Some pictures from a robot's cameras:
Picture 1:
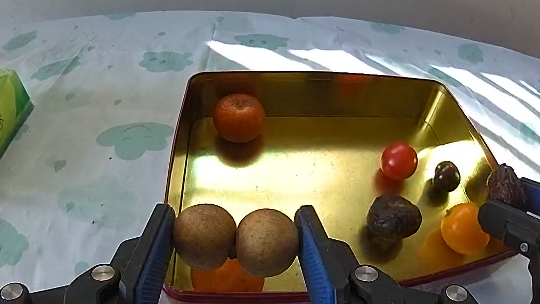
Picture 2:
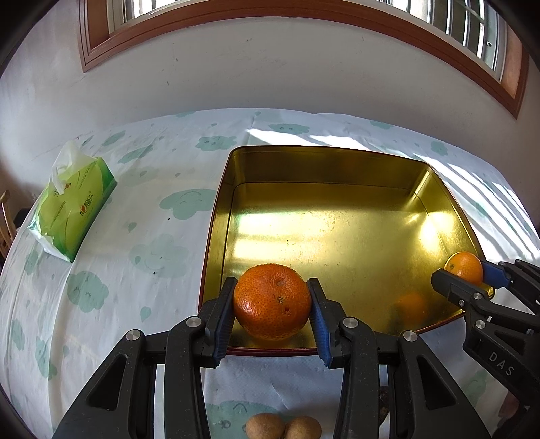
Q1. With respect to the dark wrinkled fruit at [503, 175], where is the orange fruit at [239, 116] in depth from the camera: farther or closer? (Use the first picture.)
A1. Farther

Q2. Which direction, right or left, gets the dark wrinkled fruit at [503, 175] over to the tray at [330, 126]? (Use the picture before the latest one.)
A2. Left

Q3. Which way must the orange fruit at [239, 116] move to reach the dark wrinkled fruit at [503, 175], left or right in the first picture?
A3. Right

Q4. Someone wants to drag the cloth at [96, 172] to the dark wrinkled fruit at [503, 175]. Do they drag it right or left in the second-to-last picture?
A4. Right

